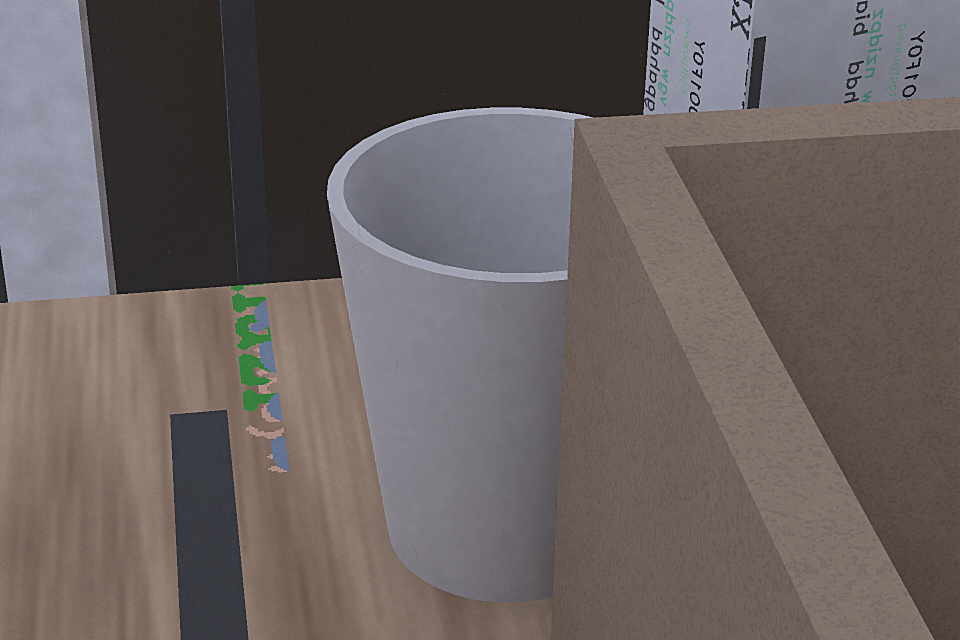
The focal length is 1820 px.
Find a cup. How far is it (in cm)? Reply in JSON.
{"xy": [462, 336], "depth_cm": 32.2}
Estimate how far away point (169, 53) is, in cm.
261.3
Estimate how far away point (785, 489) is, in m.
0.20
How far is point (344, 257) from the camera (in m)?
0.34
